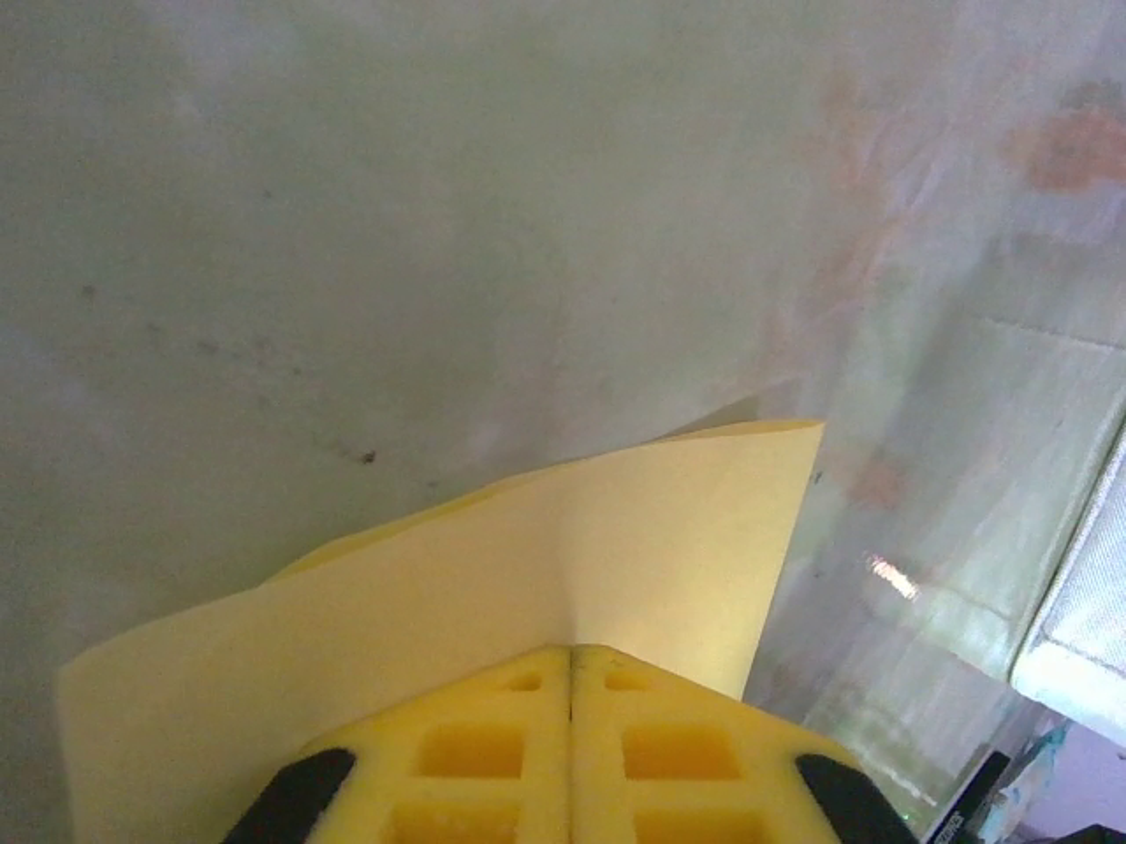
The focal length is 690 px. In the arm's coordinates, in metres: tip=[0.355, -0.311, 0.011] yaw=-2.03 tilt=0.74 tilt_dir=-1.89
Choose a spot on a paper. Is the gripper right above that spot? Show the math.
Paper: at (563, 563)
Going straight down, the gripper lands at: (570, 637)
Error right in the image: about -0.004 m
Error up in the image: about 0.016 m
Image right, in the arm's axes = (cos(yaw), sin(yaw)) = (cos(-2.03), sin(-2.03)) = (-0.443, -0.896)
Image up, in the arm's axes = (-sin(yaw), cos(yaw)) = (0.896, -0.443)
Move = error right * image right + error up * image up = -0.004 * (-0.443, -0.896) + 0.016 * (0.896, -0.443) = (0.016, -0.004) m
Goal = tip + move = (0.355, -0.311) + (0.016, -0.004) = (0.371, -0.315) m
Distance to move = sqrt(0.016^2 + (-0.004)^2) = 0.016 m
Lined up (within 0.02 m)? 0.016 < 0.02, so yes
